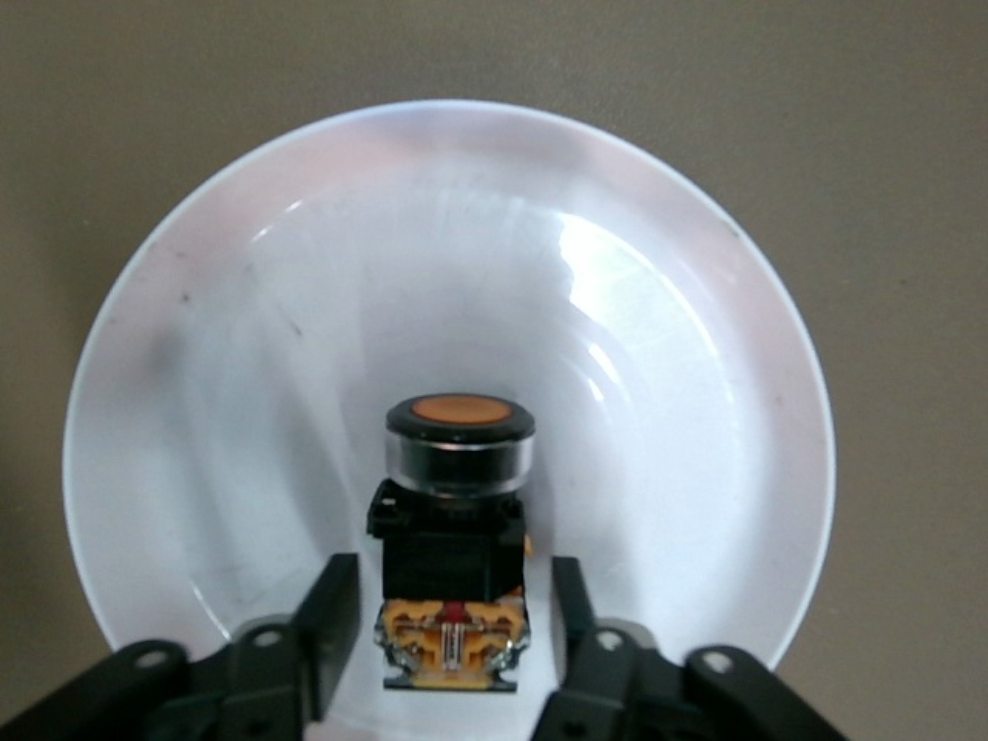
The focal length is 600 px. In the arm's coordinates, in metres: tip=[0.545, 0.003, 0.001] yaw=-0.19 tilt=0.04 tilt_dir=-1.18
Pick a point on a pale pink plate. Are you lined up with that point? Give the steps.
Pale pink plate: pixel (232, 355)
Going straight down, the gripper lands at: (458, 590)
Error right in the image ≈ -0.053 m
Error up in the image ≈ 0.066 m
Image right, in the arm's axes = (cos(yaw), sin(yaw)) = (cos(-0.19), sin(-0.19)) = (0.982, -0.189)
Image up, in the arm's axes = (-sin(yaw), cos(yaw)) = (0.189, 0.982)
Move = error right × image right + error up × image up = -0.053 × (0.982, -0.189) + 0.066 × (0.189, 0.982) = (-0.040, 0.075) m
Target = tip + move = (0.545, 0.003) + (-0.040, 0.075) = (0.505, 0.078) m
Length of the move = √((-0.040)² + 0.075²) = 0.085 m
Lined up (within 0.02 m)? 0.085 ≥ 0.02, so no
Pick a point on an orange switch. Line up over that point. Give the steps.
Orange switch: pixel (457, 494)
Going straight down, the gripper lands at: (458, 590)
Error right in the image ≈ 0.002 m
Error up in the image ≈ 0.038 m
Image right, in the arm's axes = (cos(yaw), sin(yaw)) = (cos(-0.19), sin(-0.19)) = (0.982, -0.189)
Image up, in the arm's axes = (-sin(yaw), cos(yaw)) = (0.189, 0.982)
Move = error right × image right + error up × image up = 0.002 × (0.982, -0.189) + 0.038 × (0.189, 0.982) = (0.009, 0.037) m
Target = tip + move = (0.545, 0.003) + (0.009, 0.037) = (0.554, 0.040) m
Length of the move = √(0.009² + 0.037²) = 0.038 m
Lined up to begin with (within 0.02 m)? 0.038 ≥ 0.02, so no
